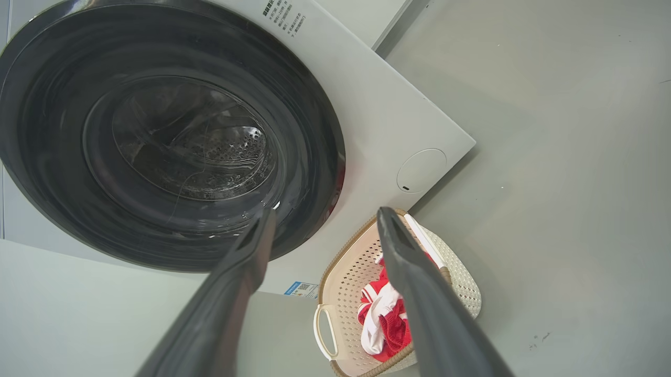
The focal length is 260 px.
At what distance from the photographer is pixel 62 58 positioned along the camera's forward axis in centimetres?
28.2

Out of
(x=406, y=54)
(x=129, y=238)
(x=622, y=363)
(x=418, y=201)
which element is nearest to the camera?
(x=622, y=363)

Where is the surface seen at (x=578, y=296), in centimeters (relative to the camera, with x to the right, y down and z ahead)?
(33.8, 12.1, 35.0)

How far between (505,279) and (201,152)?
0.565m

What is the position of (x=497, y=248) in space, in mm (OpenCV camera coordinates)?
(288, 69, 459)

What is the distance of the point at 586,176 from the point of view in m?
0.386

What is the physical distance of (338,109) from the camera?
41.2cm

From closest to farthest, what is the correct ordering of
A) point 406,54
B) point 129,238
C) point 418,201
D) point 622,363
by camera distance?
point 622,363, point 129,238, point 418,201, point 406,54

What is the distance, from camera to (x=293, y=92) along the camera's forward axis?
363mm

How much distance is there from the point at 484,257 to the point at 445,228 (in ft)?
0.337

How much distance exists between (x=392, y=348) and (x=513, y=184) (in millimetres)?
367

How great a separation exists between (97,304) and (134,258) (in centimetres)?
69.1

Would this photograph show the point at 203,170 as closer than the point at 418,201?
Yes

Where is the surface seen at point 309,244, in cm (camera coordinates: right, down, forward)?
(-5.9, 7.9, 59.2)

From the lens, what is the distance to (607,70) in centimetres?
40.4

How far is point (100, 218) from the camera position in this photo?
0.436m

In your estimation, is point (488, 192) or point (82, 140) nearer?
point (82, 140)

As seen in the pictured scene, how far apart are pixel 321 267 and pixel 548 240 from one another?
1.518 ft

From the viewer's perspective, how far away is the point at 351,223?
58.0cm

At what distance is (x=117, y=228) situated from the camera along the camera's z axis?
46.0 cm

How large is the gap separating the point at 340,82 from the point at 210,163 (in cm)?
27.2

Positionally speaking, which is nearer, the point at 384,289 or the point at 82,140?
the point at 82,140

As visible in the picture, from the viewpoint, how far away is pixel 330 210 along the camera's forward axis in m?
0.498
